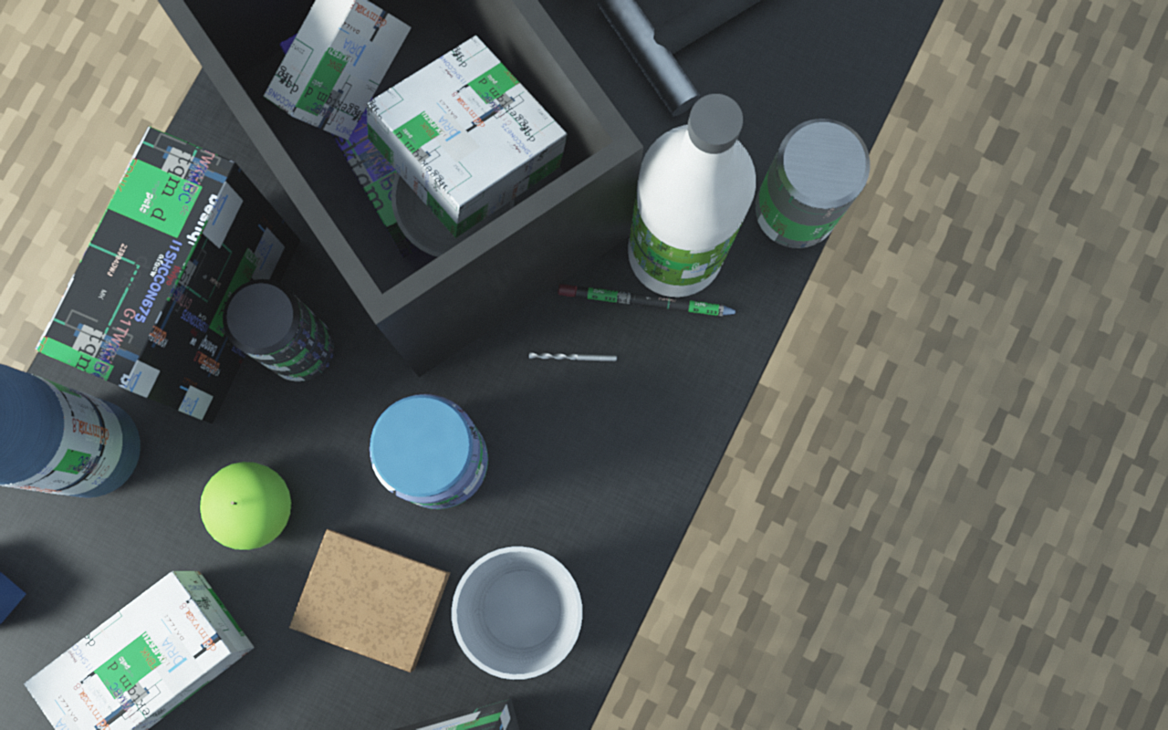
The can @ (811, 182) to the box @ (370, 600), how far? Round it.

17 in.

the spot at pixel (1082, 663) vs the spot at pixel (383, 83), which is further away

The spot at pixel (1082, 663).

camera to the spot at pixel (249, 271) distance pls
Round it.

37 in.

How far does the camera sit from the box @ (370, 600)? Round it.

38 in.

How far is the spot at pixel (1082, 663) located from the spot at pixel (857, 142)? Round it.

46 in.

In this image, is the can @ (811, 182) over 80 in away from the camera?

No.

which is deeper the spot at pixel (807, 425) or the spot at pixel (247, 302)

The spot at pixel (807, 425).

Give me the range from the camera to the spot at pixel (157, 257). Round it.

32 in.

